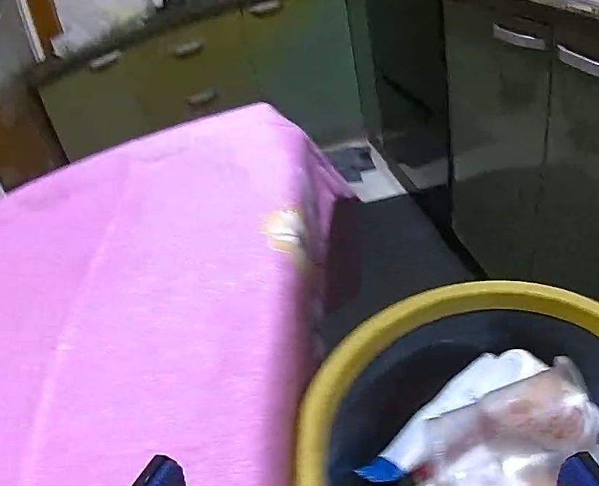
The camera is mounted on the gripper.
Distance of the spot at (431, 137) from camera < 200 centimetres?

Yes

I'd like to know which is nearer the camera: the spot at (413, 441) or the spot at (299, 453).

The spot at (299, 453)

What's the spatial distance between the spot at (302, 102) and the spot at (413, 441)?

176.0 centimetres

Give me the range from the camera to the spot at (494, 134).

85.1 centimetres

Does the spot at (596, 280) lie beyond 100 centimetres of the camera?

No

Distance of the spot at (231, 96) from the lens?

180.3 centimetres

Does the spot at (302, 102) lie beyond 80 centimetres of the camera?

Yes

